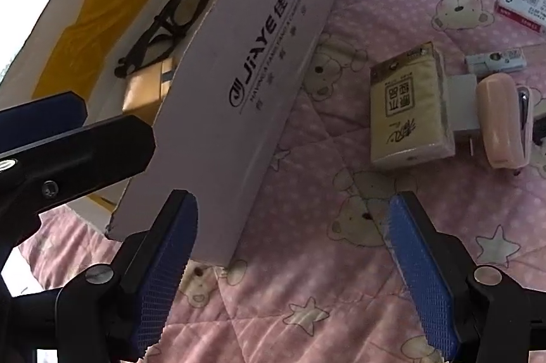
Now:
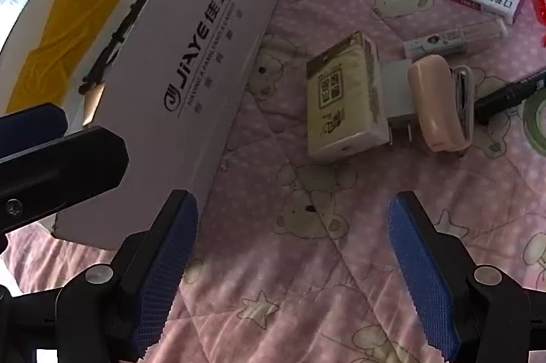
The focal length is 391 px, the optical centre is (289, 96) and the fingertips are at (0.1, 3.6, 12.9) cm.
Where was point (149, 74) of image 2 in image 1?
[218, 66]
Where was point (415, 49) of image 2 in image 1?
[478, 64]
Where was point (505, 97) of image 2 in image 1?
out of view
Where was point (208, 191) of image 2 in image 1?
[257, 192]
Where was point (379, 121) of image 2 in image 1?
[448, 134]
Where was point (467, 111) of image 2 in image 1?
[526, 131]
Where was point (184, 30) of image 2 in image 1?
[253, 22]
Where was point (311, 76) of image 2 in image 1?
[377, 82]
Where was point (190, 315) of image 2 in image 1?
[229, 318]
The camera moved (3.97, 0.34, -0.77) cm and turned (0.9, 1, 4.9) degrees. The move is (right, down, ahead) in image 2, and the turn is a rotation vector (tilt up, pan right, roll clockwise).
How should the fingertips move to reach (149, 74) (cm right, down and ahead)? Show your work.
Same point in image 1: (218, 66)
Lens distortion: too large to triangulate
Estimated depth ≈ 22.5 cm
Right of the camera ≈ -8.5 cm
Down from the camera ≈ -1.3 cm
From the fingertips = (right, down, depth) − fingertips = (-8.5, -1.3, 22.5) − (0.1, 3.6, 12.9) = (-8.6, -4.9, 9.6) cm
Would the fingertips close on that exact spot? no
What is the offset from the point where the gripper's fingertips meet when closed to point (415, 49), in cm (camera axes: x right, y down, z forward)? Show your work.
Same point in image 1: (478, 64)
Lens distortion: too large to triangulate
Estimated depth ≈ 27.1 cm
Right of the camera ≈ 9.1 cm
Down from the camera ≈ -3.4 cm
From the fingertips = (right, down, depth) − fingertips = (9.1, -3.4, 27.1) − (0.1, 3.6, 12.9) = (9.0, -7.0, 14.2) cm
Would the fingertips close on that exact spot? no
